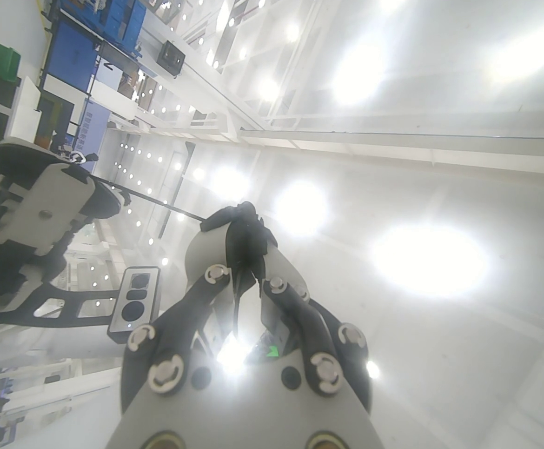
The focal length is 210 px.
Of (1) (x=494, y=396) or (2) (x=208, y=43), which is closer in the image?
(1) (x=494, y=396)

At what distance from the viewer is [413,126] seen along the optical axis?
550.4 centimetres

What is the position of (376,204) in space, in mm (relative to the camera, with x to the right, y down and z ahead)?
(2771, -512, 5957)

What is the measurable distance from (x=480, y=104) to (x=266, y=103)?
5.899 metres

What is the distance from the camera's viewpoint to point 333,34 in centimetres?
677.0

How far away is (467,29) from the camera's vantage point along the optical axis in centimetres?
509.5

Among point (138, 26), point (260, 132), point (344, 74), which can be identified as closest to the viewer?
point (138, 26)

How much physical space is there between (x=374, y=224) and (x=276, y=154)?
4.253m

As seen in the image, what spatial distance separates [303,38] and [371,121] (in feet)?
12.756

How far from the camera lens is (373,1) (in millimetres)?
6215

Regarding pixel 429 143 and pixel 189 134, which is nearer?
pixel 429 143

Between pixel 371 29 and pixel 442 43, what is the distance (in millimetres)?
1898

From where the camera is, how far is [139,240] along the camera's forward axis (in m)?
8.558

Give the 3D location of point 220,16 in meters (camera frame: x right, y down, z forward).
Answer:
(-1.759, -6.814, 6.850)

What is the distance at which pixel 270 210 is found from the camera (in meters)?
7.753

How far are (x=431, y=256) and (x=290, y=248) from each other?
144.68 inches

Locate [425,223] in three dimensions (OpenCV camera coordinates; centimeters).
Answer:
(352.5, -0.6, 526.9)

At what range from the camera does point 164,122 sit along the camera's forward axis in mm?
7753

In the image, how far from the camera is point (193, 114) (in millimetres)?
7805

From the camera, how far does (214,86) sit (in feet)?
22.128

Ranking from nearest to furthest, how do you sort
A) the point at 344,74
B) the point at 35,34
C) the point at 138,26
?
the point at 35,34, the point at 138,26, the point at 344,74

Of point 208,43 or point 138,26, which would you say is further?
point 208,43

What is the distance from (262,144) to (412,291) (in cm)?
653.9
